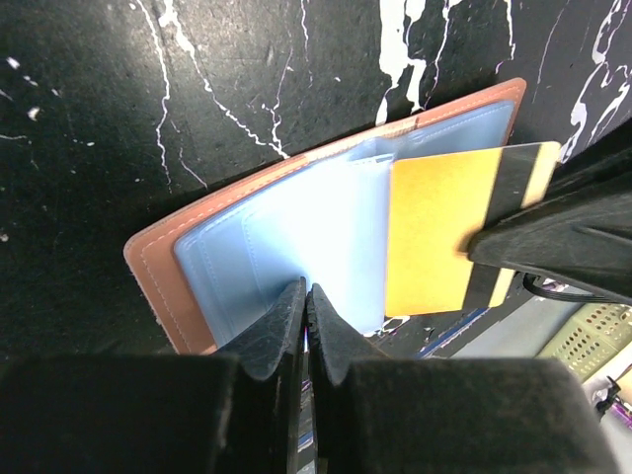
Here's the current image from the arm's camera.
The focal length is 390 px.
> From where the camera is, is the surface at x=300, y=177 the more distant one compared to the surface at x=169, y=140? Yes or no?
Yes
> What is the direct line distance between the surface at x=578, y=348 and the surface at x=306, y=218 (inches)? Leave out the unit.
29
> For this image, determine the depth of the surface at x=490, y=78. Use inches. Leave out the unit.
6
> Of the surface at x=306, y=218 and the surface at x=578, y=348, which one is farther from the camera?
surface at x=578, y=348
> What's the as-the-crow-flies distance from the surface at x=122, y=361 to the surface at x=118, y=226 (inches)? Leave out the unit.
3
> How far does the surface at x=118, y=226 lie from the point of view of this shot (inches)? Leave out the unit.
4
> What's the straight distance from the surface at x=300, y=177 over to the surface at x=490, y=78 (inches)? Leave out the unit.
4
